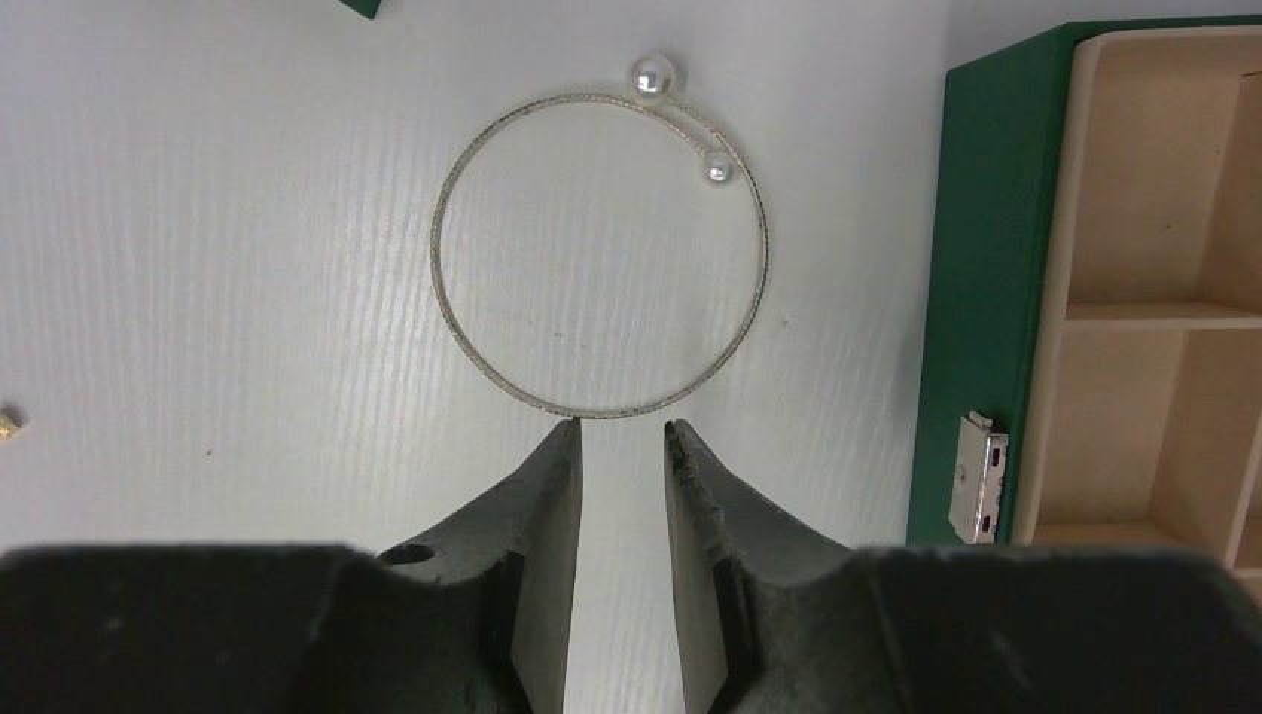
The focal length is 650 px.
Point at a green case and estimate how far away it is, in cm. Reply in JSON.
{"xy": [1009, 88], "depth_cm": 16.3}
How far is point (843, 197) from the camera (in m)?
0.209
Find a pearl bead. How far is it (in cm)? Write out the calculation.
Position in the image: (651, 78)
Opposite edges: (634, 96), (669, 61)
Size in the image = √((669 − 634)² + (96 − 61)²) = 49 px
Physical size ≈ 1.4 cm
Distance = focal length × physical size / size in the image = 650 × 1.4 / 49 = 18.6 cm
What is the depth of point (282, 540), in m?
0.243
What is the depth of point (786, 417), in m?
0.227
